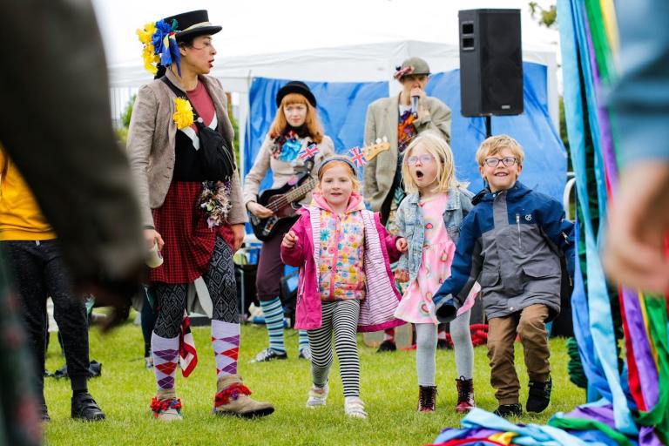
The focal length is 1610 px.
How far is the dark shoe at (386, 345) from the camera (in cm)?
1370.8
